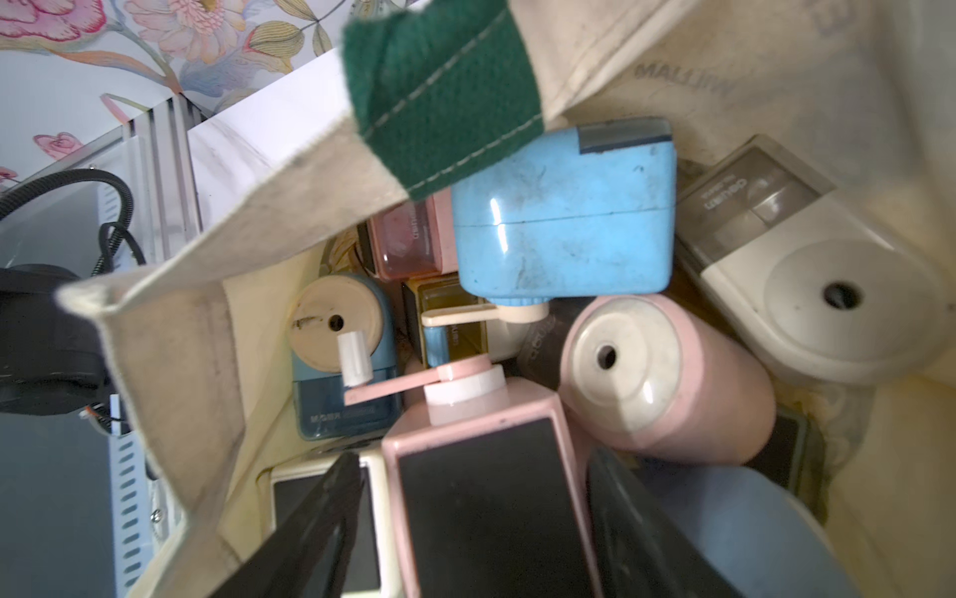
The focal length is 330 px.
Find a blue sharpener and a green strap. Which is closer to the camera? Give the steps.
Blue sharpener: at (564, 223), depth ≈ 12.1 cm
Green strap: at (440, 93), depth ≈ 6.6 cm
Comparison: 6.6 < 12.1
Closer to the camera: green strap
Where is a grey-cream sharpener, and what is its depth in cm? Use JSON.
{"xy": [806, 270], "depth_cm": 10.3}
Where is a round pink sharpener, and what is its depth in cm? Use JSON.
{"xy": [661, 382], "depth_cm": 10.8}
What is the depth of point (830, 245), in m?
0.10
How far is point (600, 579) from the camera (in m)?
0.08
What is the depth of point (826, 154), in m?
0.11
